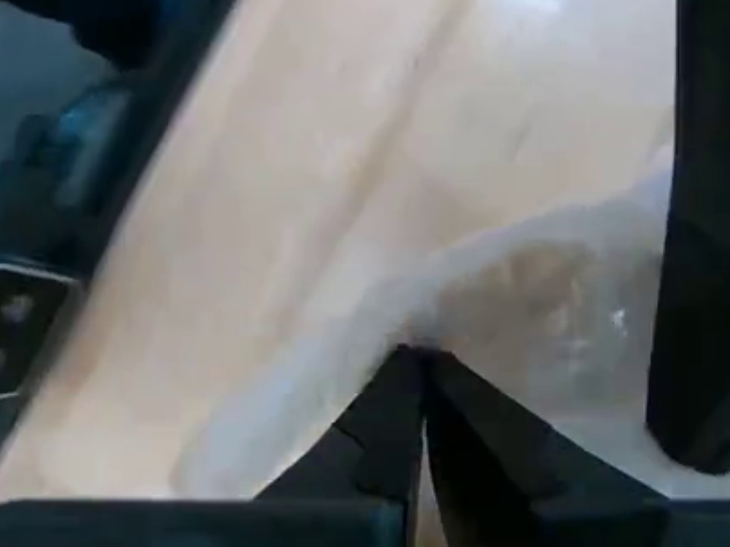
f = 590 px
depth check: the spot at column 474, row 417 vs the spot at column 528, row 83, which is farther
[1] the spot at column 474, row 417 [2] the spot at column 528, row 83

2

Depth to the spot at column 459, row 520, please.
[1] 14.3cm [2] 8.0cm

2

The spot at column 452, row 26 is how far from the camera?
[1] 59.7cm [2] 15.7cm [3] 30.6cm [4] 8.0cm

2

